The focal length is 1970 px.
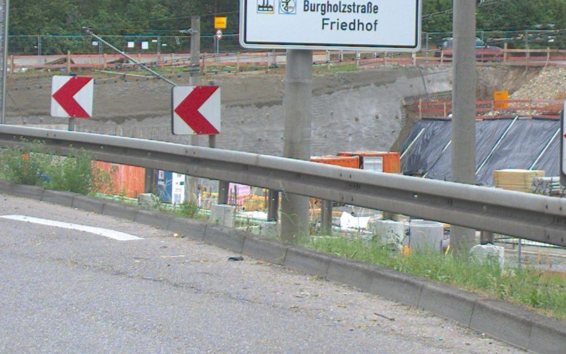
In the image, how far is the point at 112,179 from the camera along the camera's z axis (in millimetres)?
22248

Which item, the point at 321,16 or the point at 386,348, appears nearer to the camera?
the point at 386,348

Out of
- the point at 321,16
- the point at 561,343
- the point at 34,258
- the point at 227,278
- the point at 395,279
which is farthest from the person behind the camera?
the point at 321,16

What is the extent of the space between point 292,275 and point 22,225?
4.85 m

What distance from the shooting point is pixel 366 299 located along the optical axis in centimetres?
1356

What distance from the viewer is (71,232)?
1862cm

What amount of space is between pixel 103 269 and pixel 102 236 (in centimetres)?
240

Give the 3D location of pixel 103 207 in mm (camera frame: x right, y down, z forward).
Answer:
(-1873, 316, 20709)

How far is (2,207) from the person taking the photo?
21.8 metres

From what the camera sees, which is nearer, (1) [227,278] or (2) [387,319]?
(2) [387,319]

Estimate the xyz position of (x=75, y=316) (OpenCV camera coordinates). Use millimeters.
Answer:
(-1328, 887, 12680)

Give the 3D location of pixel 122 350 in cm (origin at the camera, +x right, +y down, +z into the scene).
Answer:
(-89, 96, 1104)

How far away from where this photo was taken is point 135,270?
1562 cm

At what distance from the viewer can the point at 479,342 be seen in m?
11.4

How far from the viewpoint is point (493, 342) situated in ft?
37.4

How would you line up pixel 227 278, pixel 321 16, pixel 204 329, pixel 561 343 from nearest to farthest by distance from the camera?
pixel 561 343 < pixel 204 329 < pixel 227 278 < pixel 321 16

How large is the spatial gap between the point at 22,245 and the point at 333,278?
3.83 meters

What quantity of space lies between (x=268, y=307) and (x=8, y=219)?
24.7 ft

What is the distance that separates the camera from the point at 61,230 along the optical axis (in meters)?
18.7

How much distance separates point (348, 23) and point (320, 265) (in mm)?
3932

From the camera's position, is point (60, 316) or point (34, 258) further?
point (34, 258)

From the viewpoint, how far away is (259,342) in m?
11.3

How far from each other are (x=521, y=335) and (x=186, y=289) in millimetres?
3541
